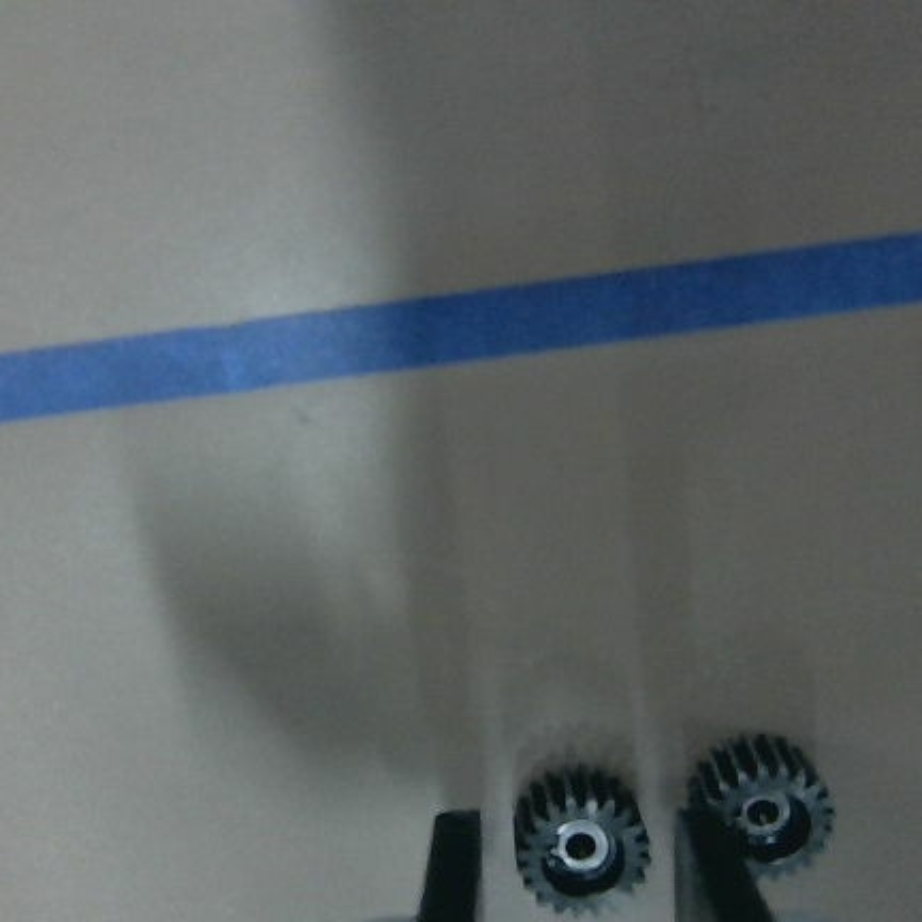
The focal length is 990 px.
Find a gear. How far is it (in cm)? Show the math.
Position in the image: (583, 852)
Edges: (573, 766), (589, 911)
Size in pixels = √((589 - 573)² + (911 - 766)²) = 146 px
Actual size ≈ 2.4 cm
Distance = focal length × actual size / size in pixels = 990 × 2.4 / 146 = 16.3 cm
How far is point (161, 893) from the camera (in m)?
0.17
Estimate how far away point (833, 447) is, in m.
0.15
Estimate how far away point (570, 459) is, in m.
0.15
